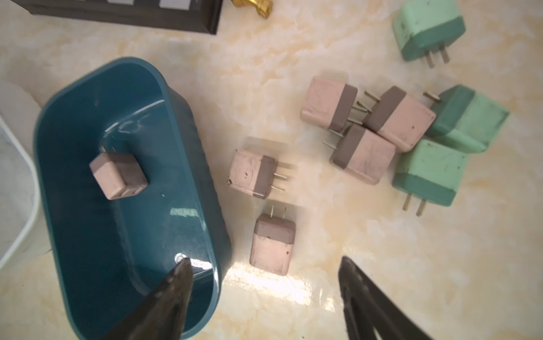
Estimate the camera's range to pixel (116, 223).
9.7in

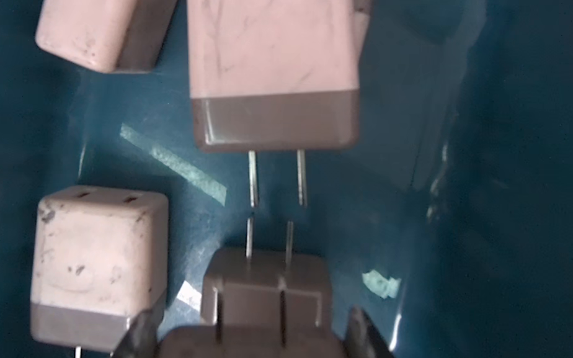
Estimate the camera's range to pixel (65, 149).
6.0in

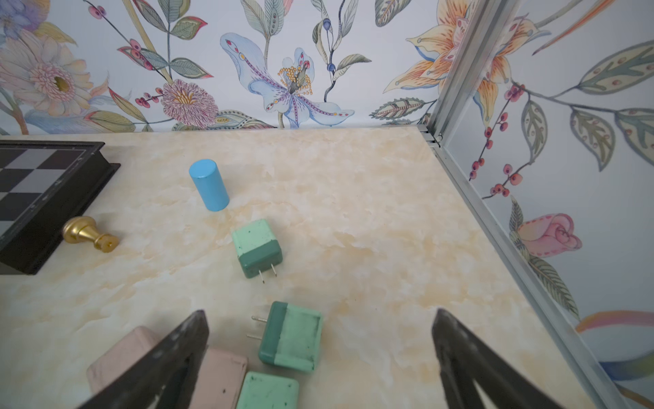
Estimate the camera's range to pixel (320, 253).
10.2in

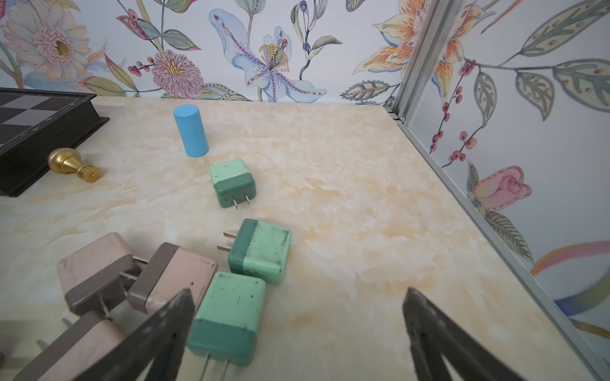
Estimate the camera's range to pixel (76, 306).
5.4in

